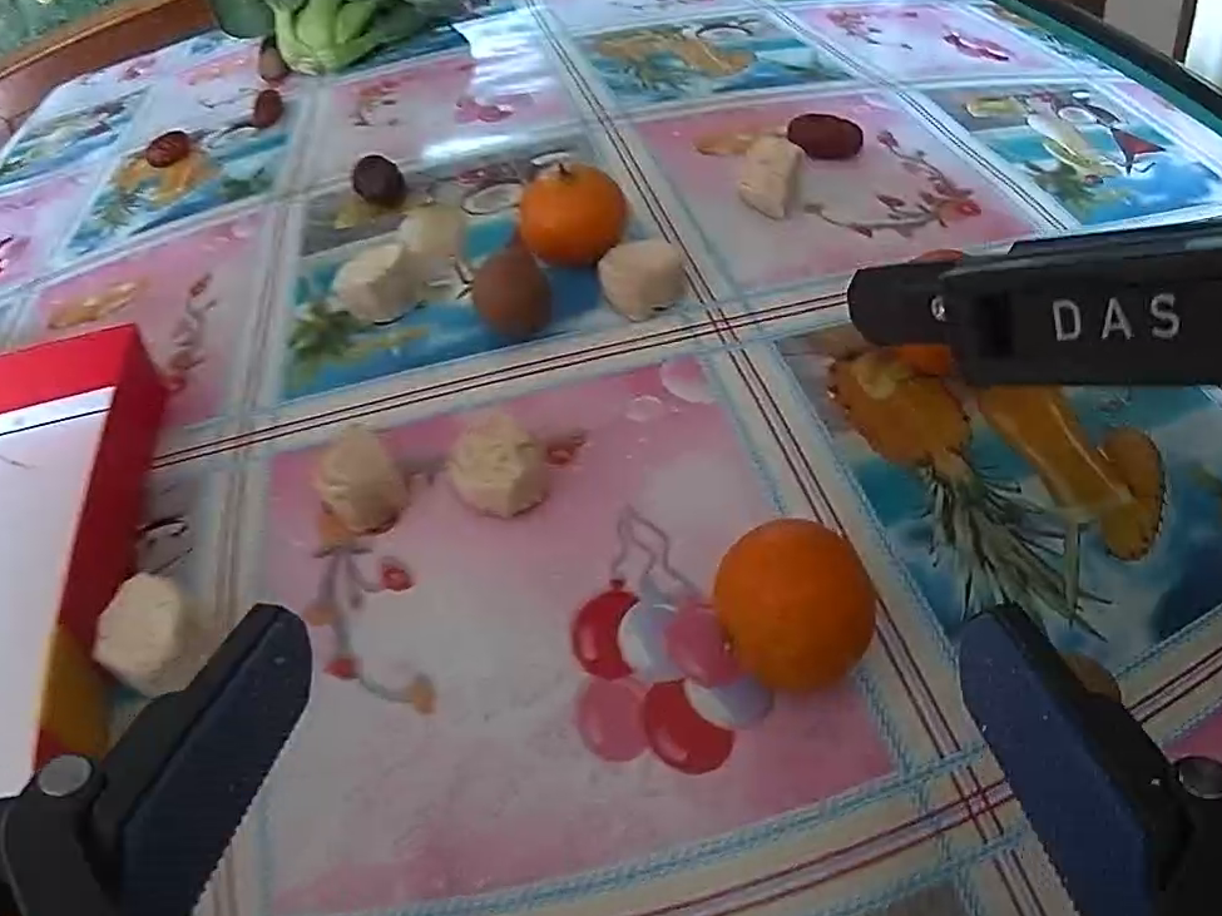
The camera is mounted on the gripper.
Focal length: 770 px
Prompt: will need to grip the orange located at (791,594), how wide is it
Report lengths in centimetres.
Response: 2.7 cm.

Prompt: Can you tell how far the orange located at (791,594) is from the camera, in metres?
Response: 0.128 m.

